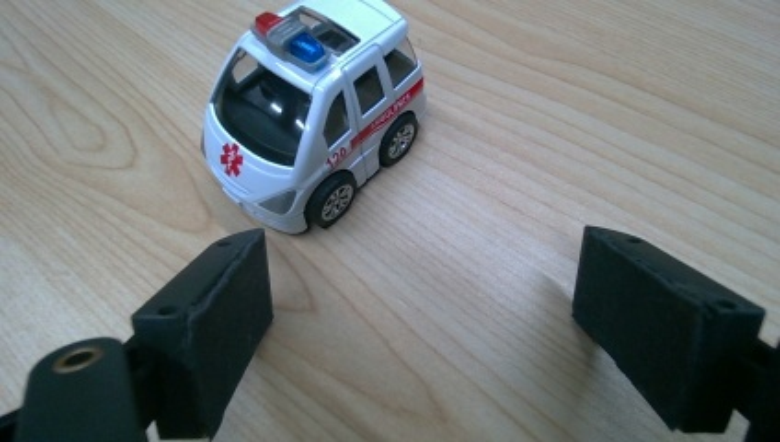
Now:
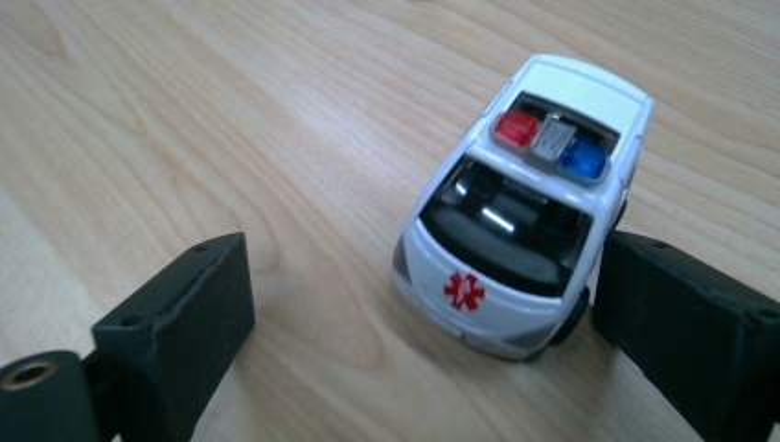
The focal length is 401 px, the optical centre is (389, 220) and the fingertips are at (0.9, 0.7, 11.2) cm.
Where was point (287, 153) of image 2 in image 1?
[154, 82]
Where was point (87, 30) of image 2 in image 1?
out of view
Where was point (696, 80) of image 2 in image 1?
[515, 13]
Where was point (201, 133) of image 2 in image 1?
[80, 70]
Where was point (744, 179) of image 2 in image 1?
[537, 83]
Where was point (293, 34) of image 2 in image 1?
out of view
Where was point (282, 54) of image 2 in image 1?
[161, 8]
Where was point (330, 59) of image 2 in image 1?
[202, 10]
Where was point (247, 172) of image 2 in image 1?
[116, 97]
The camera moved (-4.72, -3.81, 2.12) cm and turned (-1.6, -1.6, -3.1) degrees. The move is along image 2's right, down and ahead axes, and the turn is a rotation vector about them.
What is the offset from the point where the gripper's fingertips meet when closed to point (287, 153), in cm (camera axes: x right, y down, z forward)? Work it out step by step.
Match in image 1: (154, 82)
Lens distortion: small
Without the rotation = (154, 82) rotated by (1.6, 1.6, 3.1) degrees = (174, 59)
Disparity in x = 174 - 287 = -113 px
Pixels from centre = 174 - 389 = -215 px
Depth = (focal length × move right - pixels from centre × move ahead) / disparity = (401 × (-4.72) - (-215) × 2.12) / (-113) = (-1892.72 - (-455.8)) / (-113) = -1436.92 / (-113) = 12.7 cm
Right of the camera = (x - centre x) × depth / focal length = (287 - 389) × 12.7 / 401 = -3.2 cm
Down from the camera = (y - centre y) × depth / focal length = (153 - 220) × 12.7 / 401 = -2.1 cm
From the fingertips = (right, down, depth) - fingertips = (-3.2, -2.1, 12.7) - (0.9, 0.7, 11.2) = (-4.1, -2.8, 1.5) cm
Between the fingers? no
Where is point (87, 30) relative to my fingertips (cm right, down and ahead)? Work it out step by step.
Match in image 1: out of view, so can't triangulate
Depth ≈ 15.1 cm
Right of the camera = (x - centre x) × depth / focal length = (87 - 389) × 15.1 / 401 = -11.4 cm
Down from the camera = (y - centre y) × depth / focal length = (30 - 220) × 15.1 / 401 = -7.2 cm
From the fingertips = (right, down, depth) - fingertips = (-11.4, -7.2, 15.1) - (0.9, 0.7, 11.2) = (-12.3, -7.9, 3.9) cm
Between the fingers? no
